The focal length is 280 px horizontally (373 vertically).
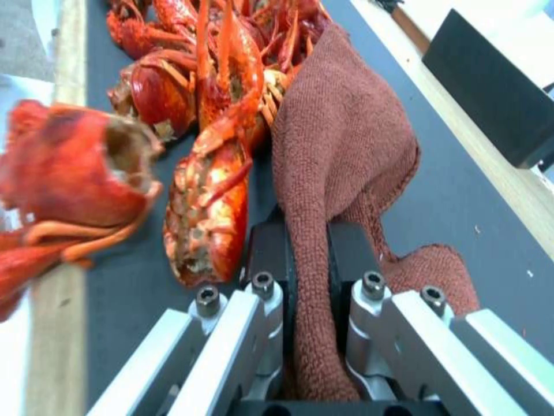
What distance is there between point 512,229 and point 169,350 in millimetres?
304

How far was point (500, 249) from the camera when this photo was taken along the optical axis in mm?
224

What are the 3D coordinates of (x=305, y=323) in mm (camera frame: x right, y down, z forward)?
(9, 28, 91)

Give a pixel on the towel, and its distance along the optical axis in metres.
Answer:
(340, 150), 0.128 metres

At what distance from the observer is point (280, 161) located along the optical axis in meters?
0.121

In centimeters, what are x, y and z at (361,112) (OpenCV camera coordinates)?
(4.1, -3.6, 13.9)

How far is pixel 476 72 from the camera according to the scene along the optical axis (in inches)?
18.67

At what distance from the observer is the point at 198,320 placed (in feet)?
0.261

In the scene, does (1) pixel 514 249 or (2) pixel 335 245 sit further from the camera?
(1) pixel 514 249

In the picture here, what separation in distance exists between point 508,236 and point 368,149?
0.624 feet

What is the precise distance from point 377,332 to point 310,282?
0.025 metres

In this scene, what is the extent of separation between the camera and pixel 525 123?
43.0cm

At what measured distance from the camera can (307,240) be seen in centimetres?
10.1

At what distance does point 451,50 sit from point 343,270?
21.79 inches

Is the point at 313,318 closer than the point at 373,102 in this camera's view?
Yes

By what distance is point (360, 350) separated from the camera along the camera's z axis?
0.282 ft

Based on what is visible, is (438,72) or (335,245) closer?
(335,245)

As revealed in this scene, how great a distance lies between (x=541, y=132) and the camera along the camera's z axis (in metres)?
0.423
